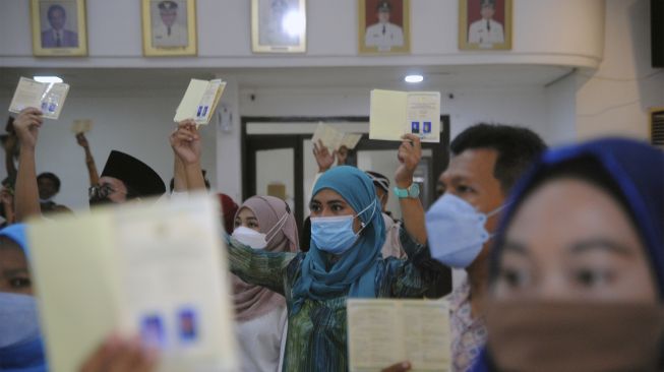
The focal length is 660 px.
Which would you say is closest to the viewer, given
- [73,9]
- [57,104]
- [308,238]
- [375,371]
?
[375,371]

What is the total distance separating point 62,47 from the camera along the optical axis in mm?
6262

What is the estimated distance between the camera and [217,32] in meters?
6.39

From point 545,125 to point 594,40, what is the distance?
1379 millimetres

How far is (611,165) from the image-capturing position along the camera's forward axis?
812 mm

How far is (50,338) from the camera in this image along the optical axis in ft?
2.29

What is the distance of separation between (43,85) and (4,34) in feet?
12.9

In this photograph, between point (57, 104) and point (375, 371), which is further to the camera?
point (57, 104)

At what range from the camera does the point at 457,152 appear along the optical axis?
1.87m

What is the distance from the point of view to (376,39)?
6344mm

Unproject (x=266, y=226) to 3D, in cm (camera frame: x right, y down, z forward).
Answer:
(-36, 22, 360)

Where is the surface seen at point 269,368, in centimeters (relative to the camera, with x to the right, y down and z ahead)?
(-31, 91, 328)

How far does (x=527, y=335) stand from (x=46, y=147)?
8.19 m

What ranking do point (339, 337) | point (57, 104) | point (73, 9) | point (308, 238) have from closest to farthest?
1. point (339, 337)
2. point (57, 104)
3. point (308, 238)
4. point (73, 9)

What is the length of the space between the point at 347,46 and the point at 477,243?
491 centimetres

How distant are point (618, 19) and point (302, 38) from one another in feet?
11.4

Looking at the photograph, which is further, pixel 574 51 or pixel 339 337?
pixel 574 51

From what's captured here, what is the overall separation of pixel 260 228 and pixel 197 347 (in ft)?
9.65

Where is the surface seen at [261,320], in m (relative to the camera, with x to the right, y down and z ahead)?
(-0.36, 0.70, 3.41)

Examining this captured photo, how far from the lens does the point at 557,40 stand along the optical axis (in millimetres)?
6410

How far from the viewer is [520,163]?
177 cm

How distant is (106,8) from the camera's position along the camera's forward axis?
20.9ft

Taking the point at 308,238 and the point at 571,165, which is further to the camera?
the point at 308,238
